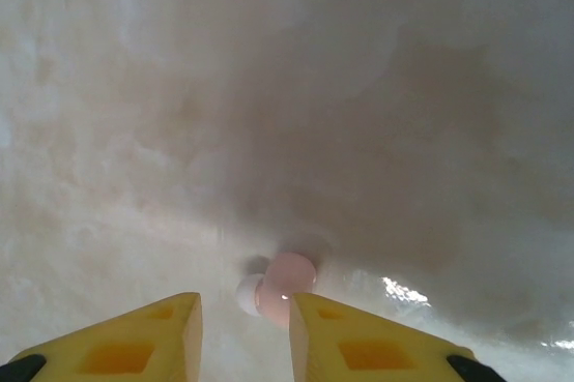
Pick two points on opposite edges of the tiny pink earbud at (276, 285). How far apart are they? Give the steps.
Real span ≈ 2.3 cm
Endpoints: (257, 315), (297, 254)
Apparent span = √((297 − 257)² + (315 − 254)²) = 73 px
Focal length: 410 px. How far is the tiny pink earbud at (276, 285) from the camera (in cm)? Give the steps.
Distance = focal length × real span ÷ apparent span = 410 × 2.3 ÷ 73 = 12.9 cm
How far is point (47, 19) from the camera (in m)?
0.158
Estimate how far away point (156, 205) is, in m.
0.146
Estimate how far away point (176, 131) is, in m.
0.137
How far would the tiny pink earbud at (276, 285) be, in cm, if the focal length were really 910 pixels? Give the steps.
Distance = focal length × real span ÷ apparent span = 910 × 2.3 ÷ 73 = 28.7 cm
